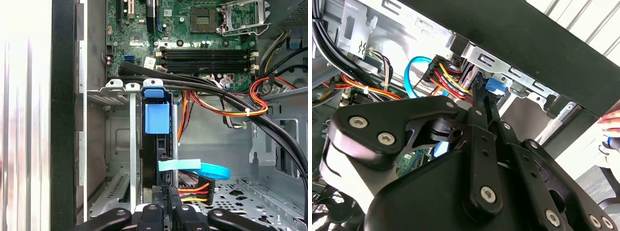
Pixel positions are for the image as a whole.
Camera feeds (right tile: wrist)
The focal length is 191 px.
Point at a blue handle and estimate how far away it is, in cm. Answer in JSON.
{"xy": [495, 86], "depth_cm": 15.2}
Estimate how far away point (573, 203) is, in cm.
8.5
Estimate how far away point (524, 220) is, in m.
0.069
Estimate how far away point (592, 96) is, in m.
0.142
